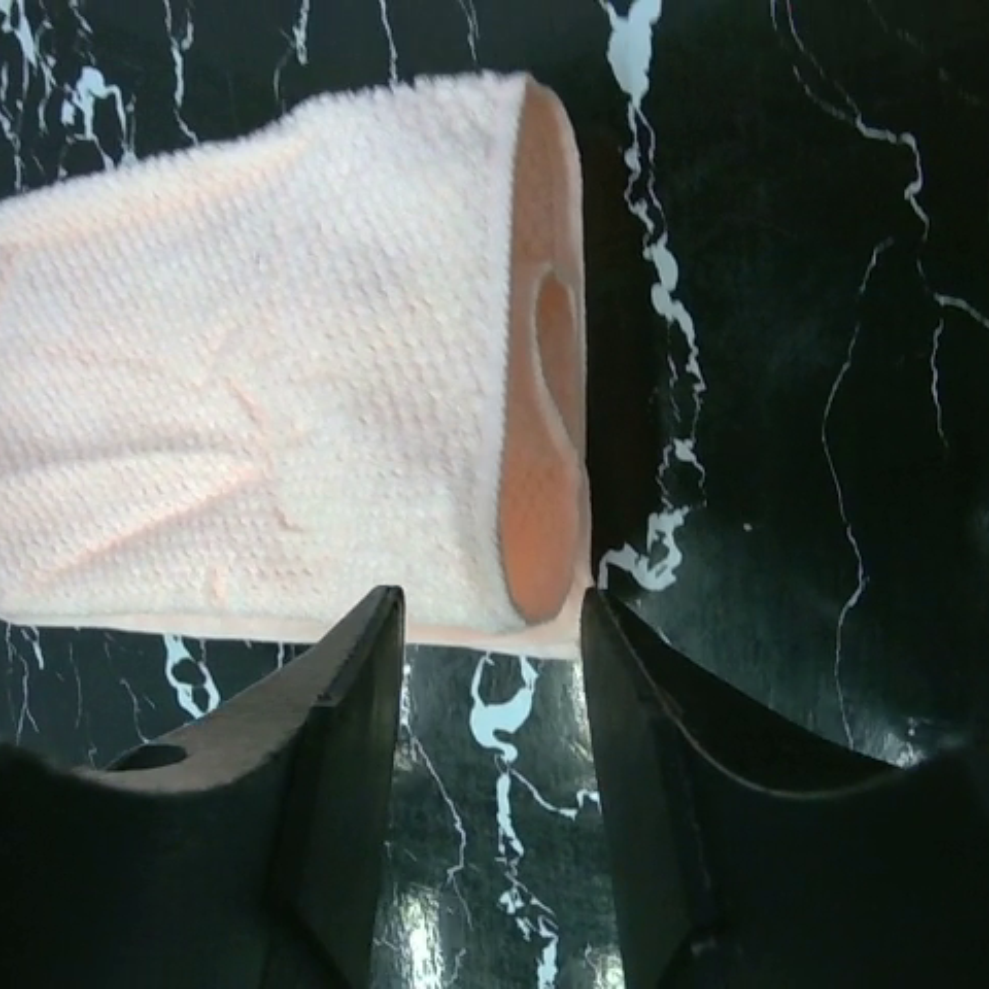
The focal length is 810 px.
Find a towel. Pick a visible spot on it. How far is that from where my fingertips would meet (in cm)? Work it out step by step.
Where the fingertips would meet: pixel (491, 608), depth: about 14.9 cm
Towel: pixel (219, 390), depth: about 23.2 cm
Ahead = object depth - fingertip depth = 23.2 - 14.9 = 8.3 cm
Right of the fingertips: about -7.9 cm
Down from the fingertips: about -5.2 cm
Distance = sqrt(ahead^2 + right^2 + down^2) = sqrt(8.3^2 + (-7.9)^2 + (-5.2)^2) = 12.6 cm
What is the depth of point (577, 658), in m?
0.22
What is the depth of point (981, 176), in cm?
16.3
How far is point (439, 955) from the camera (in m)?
0.27
